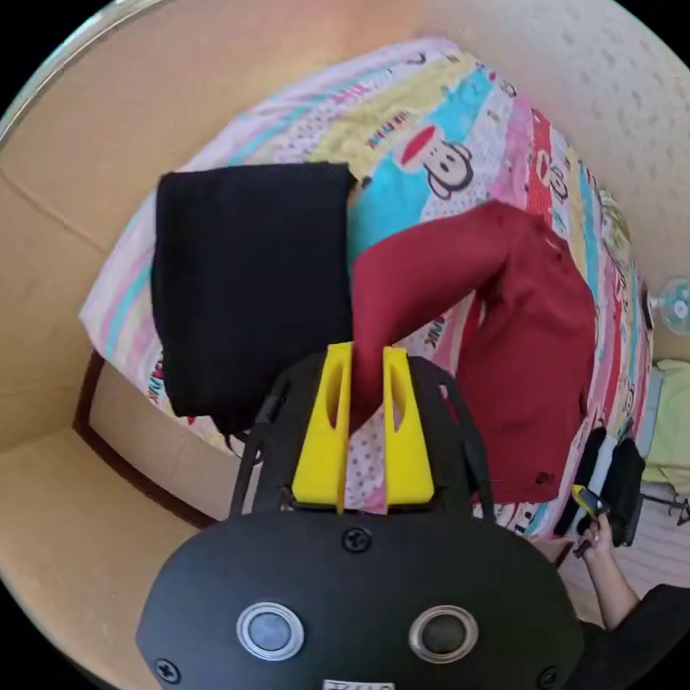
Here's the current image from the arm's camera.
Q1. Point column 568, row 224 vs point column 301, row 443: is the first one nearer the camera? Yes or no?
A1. no

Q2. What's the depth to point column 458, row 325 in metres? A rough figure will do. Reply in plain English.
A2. The range from the camera to point column 458, row 325 is 0.33 m.

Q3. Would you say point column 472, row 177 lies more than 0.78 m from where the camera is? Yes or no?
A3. no

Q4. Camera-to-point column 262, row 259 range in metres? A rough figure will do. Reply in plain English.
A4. Point column 262, row 259 has a depth from the camera of 0.22 m.

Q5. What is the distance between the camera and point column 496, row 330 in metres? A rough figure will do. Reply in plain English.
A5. Point column 496, row 330 sits 0.33 m from the camera.

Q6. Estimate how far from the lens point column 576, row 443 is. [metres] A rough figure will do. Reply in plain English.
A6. Looking through the camera, point column 576, row 443 is about 0.39 m away.

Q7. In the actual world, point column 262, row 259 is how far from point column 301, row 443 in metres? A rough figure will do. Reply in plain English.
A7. A string stretched from point column 262, row 259 to point column 301, row 443 would measure 0.19 m.

